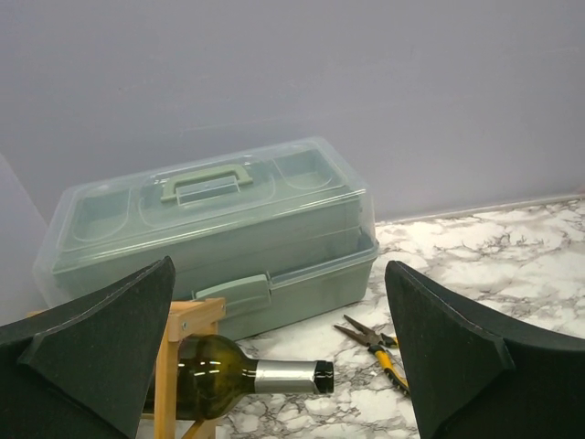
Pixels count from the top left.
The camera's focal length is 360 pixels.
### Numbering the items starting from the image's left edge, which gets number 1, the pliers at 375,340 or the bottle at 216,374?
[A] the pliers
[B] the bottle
B

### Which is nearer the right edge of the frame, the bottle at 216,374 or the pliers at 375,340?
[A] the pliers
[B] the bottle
A

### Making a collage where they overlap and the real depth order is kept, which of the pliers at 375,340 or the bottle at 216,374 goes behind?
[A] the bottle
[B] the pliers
B

